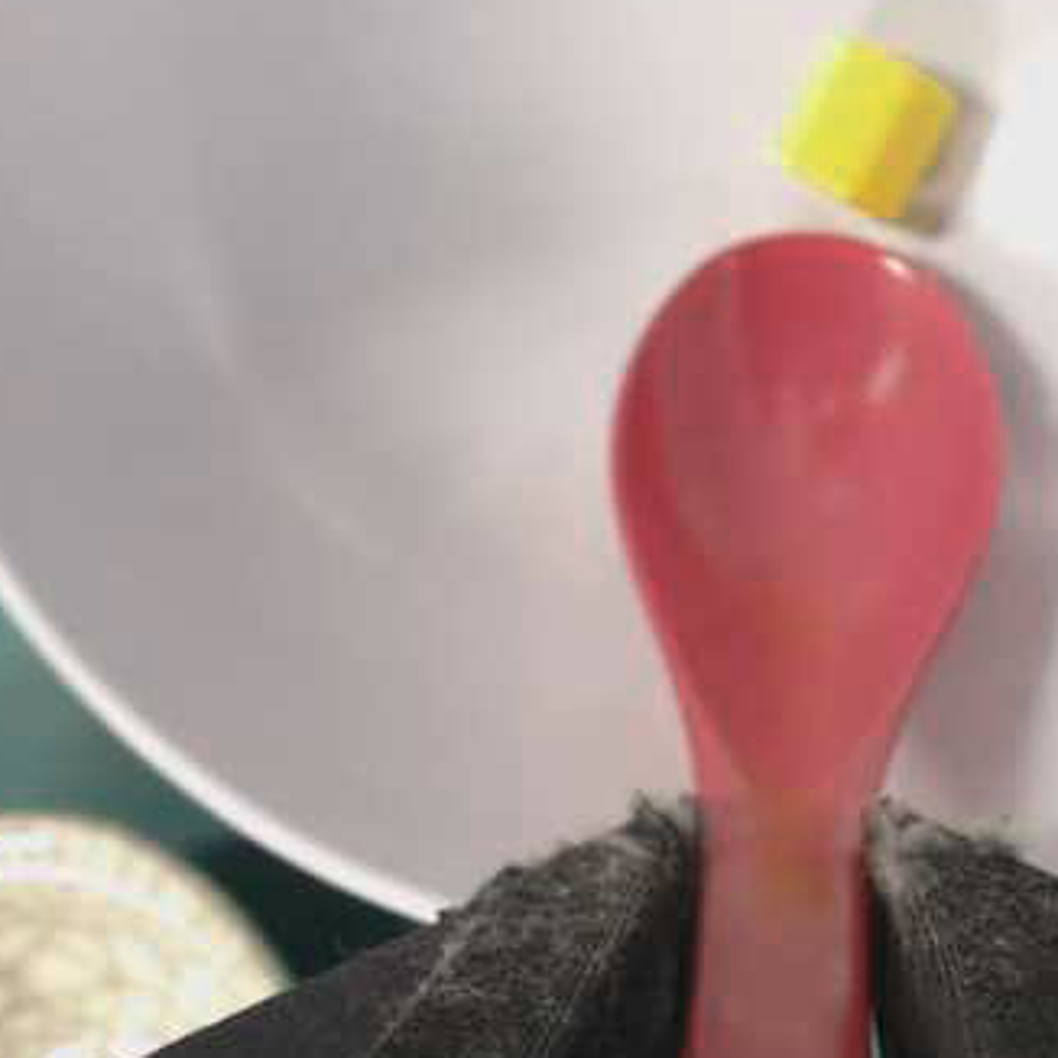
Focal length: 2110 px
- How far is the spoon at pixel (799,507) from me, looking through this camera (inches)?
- Somewhere near 8 inches.
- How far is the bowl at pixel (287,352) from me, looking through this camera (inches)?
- Somewhere near 8 inches.
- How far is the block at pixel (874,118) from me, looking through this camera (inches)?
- Somewhere near 8 inches.
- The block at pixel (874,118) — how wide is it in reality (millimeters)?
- Just about 16 millimeters.
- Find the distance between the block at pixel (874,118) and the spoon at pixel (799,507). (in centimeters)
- It comes to 4 centimeters.
